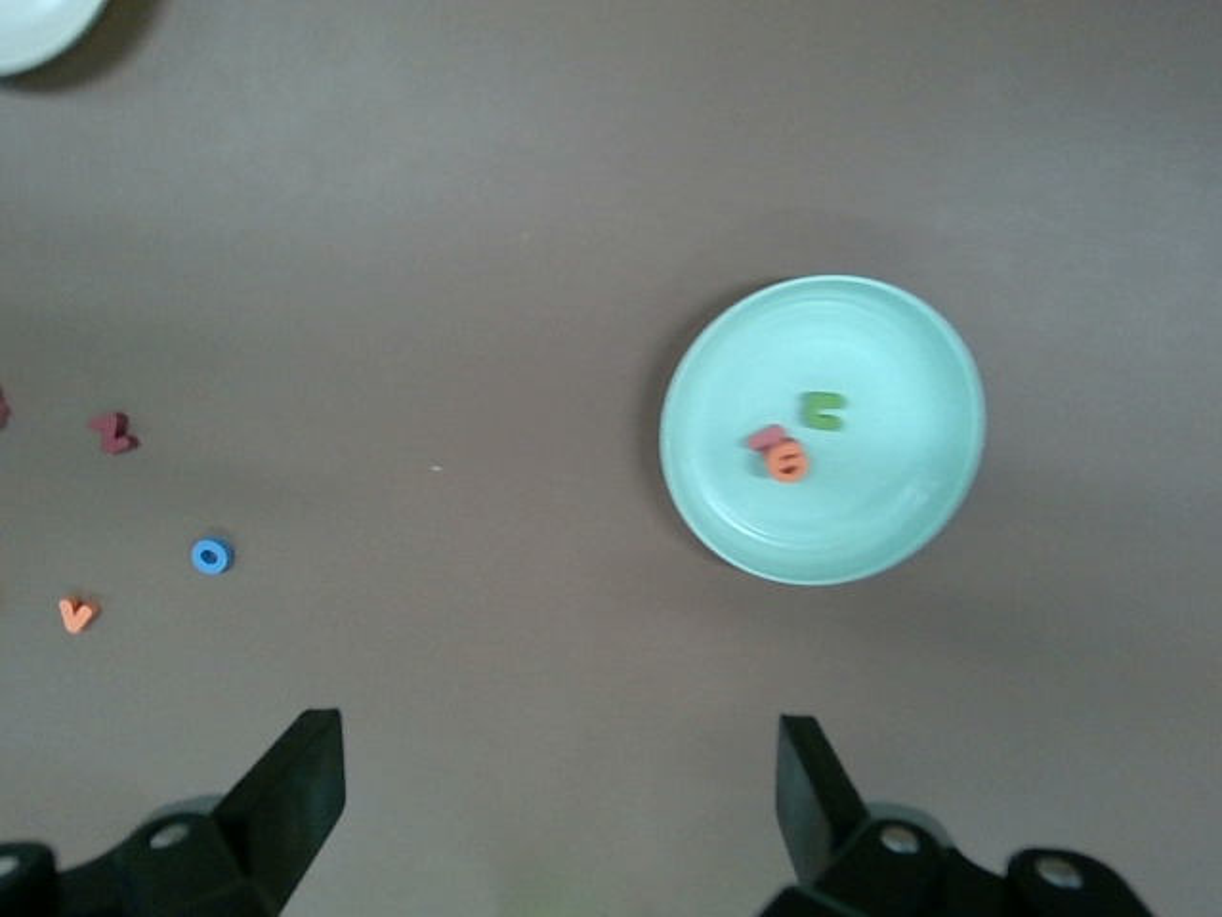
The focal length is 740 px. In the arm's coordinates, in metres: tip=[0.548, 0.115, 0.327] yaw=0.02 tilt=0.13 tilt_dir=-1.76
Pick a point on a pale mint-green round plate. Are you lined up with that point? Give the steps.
Pale mint-green round plate: at (888, 478)
Going straight down, the gripper lands at: (607, 431)
Offset right in the image ≈ 0.185 m
Offset up in the image ≈ -0.032 m
Image right, in the arm's axes = (cos(yaw), sin(yaw)) = (cos(0.02), sin(0.02)) = (1.000, 0.020)
Image up, in the arm's axes = (-sin(yaw), cos(yaw)) = (-0.020, 1.000)
Move = offset right × image right + offset up × image up = 0.185 × (1.000, 0.020) + (-0.032) × (-0.020, 1.000) = (0.186, -0.028) m
Target = tip + move = (0.548, 0.115) + (0.186, -0.028) = (0.734, 0.087) m
Length of the move = √(0.186² + (-0.028)²) = 0.188 m
Lined up (within 0.02 m)? 0.188 ≥ 0.02, so no
